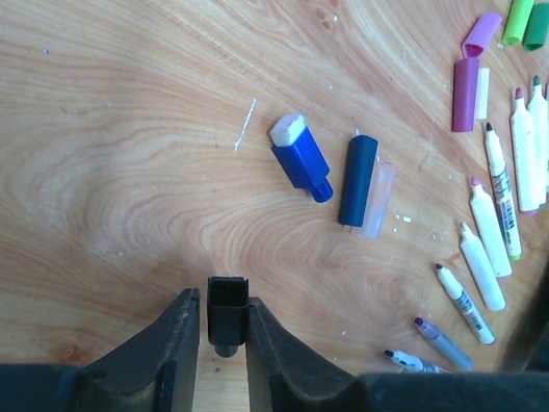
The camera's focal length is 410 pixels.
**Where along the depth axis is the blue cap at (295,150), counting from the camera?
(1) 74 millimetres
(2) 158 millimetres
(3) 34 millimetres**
2

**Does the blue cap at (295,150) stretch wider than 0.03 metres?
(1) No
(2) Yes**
1

